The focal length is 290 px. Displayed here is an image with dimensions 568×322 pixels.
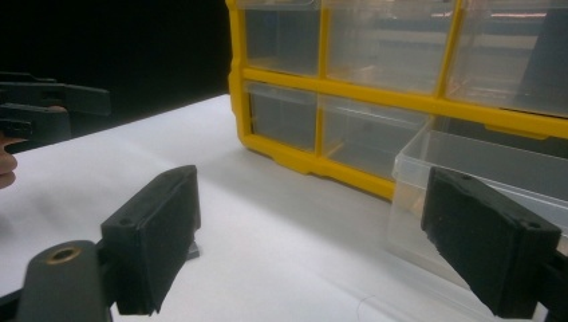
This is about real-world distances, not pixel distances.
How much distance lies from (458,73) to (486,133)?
2.16 inches

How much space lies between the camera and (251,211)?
0.311 m

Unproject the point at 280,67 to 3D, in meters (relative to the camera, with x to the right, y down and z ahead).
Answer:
(-0.004, -0.113, 0.356)

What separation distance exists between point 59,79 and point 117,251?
540 mm

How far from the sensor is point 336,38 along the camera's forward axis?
0.297 m

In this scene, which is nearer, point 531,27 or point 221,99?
point 531,27

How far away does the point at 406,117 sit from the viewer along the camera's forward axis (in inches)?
10.55

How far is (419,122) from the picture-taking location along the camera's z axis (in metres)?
0.261

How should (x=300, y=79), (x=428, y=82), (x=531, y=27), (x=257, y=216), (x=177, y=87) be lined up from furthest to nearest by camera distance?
(x=177, y=87) → (x=300, y=79) → (x=257, y=216) → (x=428, y=82) → (x=531, y=27)

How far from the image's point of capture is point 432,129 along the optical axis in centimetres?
25.2

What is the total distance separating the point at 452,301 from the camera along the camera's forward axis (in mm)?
214

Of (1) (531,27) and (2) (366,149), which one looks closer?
(1) (531,27)

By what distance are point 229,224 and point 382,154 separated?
17.6cm

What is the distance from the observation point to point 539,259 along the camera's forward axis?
0.063 meters

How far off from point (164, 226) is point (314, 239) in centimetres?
21.8

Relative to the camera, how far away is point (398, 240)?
224mm

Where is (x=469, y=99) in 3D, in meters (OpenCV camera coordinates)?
(0.153, -0.050, 0.239)
